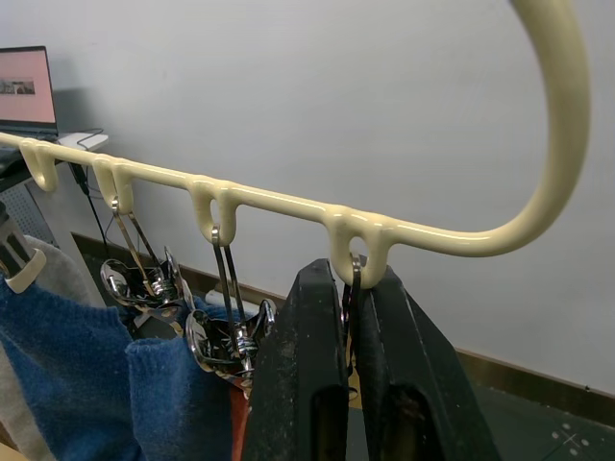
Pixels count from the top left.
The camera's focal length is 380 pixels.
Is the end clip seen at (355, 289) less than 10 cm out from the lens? Yep
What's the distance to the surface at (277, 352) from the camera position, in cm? 6.7 cm
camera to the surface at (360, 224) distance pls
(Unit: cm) 8.1 cm
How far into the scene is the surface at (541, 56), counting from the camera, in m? 0.062 m
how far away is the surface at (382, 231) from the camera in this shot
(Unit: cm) 7.8 cm
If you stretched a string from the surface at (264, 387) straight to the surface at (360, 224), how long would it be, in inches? 1.5 in
